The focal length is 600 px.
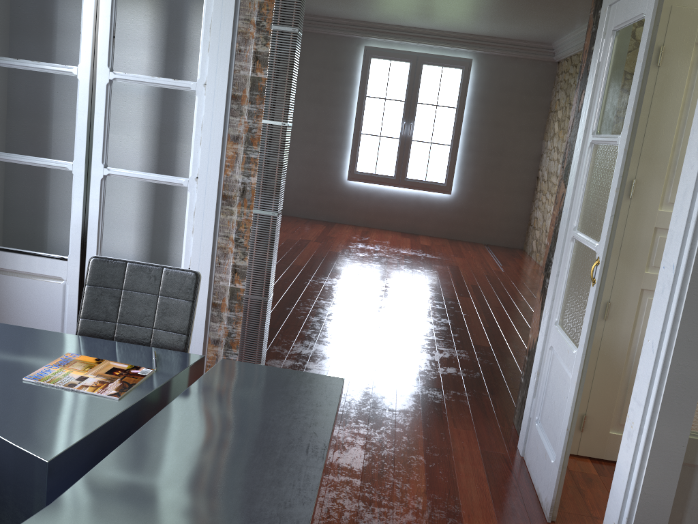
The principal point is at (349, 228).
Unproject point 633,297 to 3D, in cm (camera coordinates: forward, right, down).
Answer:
(294, 139, 34)

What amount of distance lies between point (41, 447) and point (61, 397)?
0.86 ft

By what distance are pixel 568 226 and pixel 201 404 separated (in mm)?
1870

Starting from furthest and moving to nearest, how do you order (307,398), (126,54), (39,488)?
(126,54) → (307,398) → (39,488)

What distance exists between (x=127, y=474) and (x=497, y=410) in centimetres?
258

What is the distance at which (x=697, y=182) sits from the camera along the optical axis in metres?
1.67

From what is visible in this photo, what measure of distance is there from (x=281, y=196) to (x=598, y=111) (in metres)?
1.45

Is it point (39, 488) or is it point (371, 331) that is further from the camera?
point (371, 331)

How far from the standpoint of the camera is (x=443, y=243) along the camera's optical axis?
876 cm

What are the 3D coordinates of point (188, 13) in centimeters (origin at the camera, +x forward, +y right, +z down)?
(297, -79, -105)

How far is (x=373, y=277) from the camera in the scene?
20.6ft

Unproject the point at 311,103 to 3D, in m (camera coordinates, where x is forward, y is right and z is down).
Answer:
(9.13, -0.57, -1.89)

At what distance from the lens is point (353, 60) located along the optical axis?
898cm

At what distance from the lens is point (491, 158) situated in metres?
9.02

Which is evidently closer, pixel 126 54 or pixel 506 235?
pixel 126 54

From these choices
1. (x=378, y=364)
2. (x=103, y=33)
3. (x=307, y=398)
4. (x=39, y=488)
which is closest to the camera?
(x=39, y=488)

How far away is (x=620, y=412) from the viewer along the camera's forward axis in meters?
3.05

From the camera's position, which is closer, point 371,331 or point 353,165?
point 371,331

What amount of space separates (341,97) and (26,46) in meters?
6.28

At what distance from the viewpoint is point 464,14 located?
289 inches

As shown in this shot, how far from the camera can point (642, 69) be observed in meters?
2.21

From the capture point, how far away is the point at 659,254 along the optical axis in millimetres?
2906

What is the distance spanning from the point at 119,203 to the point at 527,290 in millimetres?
4731
